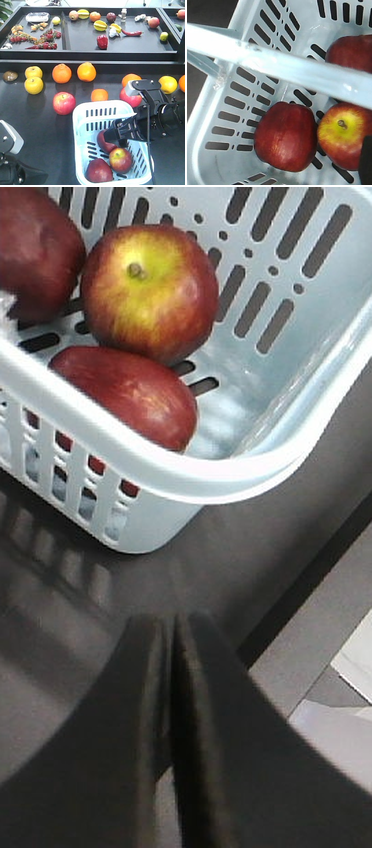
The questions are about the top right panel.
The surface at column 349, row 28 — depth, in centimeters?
36.5 centimeters

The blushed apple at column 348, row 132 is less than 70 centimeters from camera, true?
yes

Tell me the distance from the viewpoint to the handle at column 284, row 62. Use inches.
5.2 inches

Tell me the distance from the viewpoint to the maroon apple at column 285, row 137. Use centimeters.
30.1 centimeters

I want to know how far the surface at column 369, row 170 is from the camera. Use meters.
0.115 meters

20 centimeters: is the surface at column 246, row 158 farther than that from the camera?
yes

